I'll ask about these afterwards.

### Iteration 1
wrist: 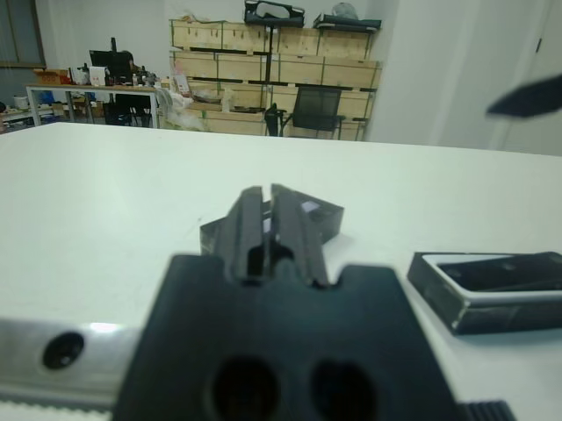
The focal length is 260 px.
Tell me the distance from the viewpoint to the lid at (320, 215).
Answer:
Its depth is about 0.2 m.
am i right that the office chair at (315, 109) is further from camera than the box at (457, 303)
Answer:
Yes
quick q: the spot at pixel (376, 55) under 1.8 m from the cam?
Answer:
No
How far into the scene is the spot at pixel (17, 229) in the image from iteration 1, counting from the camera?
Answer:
It's roughly 0.2 m from the lens.

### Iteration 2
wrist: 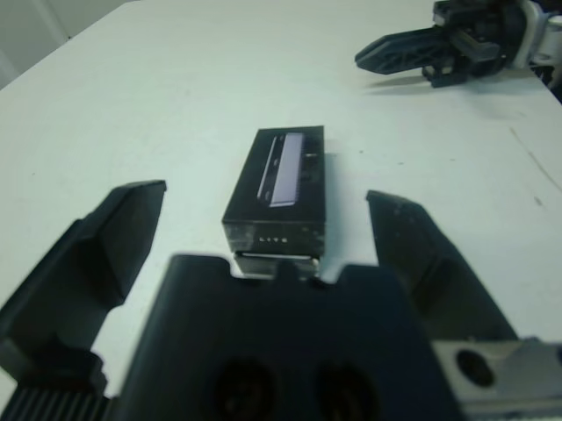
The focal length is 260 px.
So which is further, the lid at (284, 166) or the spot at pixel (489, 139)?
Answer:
The spot at pixel (489, 139) is farther.
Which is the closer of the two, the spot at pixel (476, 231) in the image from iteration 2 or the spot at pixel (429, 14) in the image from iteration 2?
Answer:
The spot at pixel (476, 231) in the image from iteration 2 is closer to the camera.
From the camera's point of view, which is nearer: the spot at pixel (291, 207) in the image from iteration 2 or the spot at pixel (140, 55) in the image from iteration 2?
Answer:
The spot at pixel (291, 207) in the image from iteration 2 is the nearer one.
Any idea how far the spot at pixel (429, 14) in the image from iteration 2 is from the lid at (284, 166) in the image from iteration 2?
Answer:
Straight line: 0.4 m.
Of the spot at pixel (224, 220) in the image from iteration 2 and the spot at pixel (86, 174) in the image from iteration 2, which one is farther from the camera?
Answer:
The spot at pixel (86, 174) in the image from iteration 2 is deeper.
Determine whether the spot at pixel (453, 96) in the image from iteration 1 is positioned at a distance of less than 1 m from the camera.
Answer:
No
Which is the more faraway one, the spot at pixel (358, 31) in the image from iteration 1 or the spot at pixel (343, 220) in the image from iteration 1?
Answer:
Probably the spot at pixel (358, 31) in the image from iteration 1.
